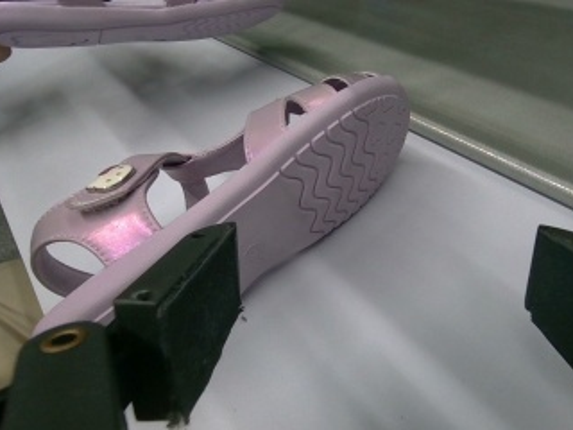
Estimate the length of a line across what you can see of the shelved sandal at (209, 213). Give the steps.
Actual size ≈ 16.7 cm
Endpoints: (42, 281), (404, 136)
Size in the image = √((404 − 42)² + (281 − 136)²) = 390 px
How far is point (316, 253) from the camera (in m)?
0.189
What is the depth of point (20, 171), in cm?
27.3
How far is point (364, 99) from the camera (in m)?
0.152
